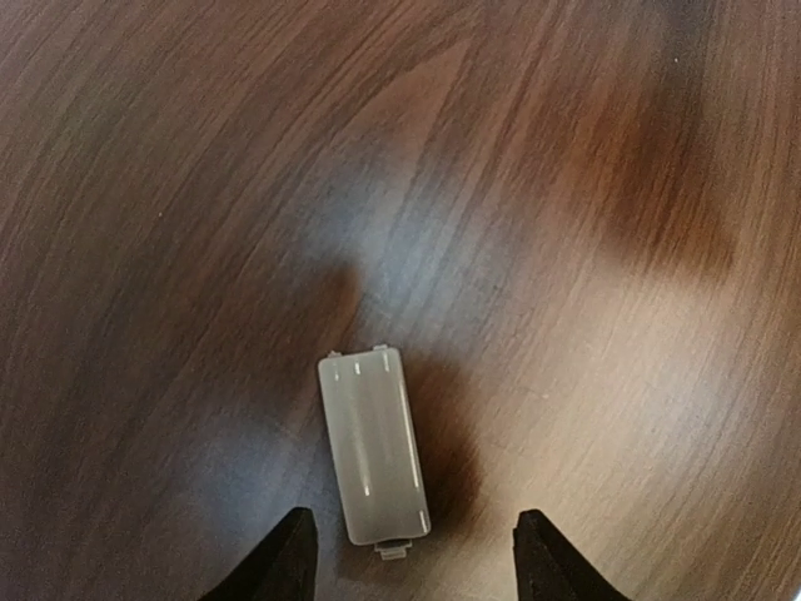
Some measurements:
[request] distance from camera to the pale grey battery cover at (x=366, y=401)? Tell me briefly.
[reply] 0.117 m or so.
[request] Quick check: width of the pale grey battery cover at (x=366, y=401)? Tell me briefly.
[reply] Approximately 0.024 m.
